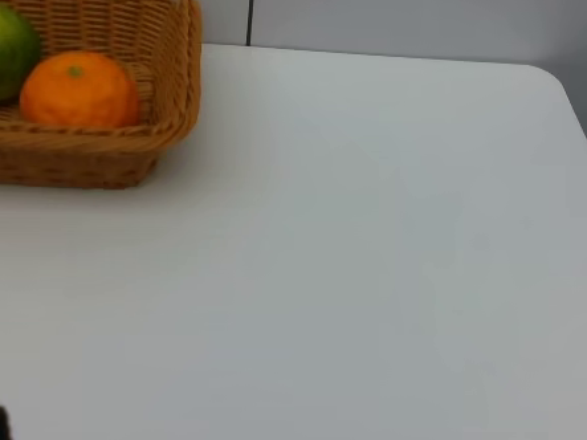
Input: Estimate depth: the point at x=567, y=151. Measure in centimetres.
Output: 64.4
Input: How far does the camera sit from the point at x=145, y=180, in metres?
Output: 0.560
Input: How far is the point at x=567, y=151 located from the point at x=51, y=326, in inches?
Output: 16.5
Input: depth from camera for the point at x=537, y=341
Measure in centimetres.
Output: 49.3
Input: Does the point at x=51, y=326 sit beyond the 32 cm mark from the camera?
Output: Yes.
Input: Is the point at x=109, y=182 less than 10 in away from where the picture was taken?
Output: No.
